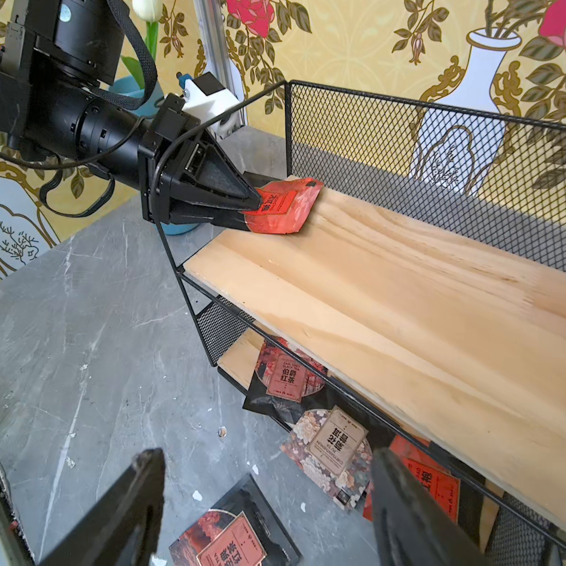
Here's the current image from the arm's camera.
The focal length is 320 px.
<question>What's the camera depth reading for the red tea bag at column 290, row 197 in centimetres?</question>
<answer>27.5</answer>
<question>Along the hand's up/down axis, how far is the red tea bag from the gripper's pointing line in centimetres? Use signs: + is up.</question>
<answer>2.8</answer>
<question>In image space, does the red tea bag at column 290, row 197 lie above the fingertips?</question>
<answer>yes</answer>
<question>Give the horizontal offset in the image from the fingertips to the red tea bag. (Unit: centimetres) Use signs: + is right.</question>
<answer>2.3</answer>
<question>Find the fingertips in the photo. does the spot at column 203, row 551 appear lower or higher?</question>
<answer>lower</answer>
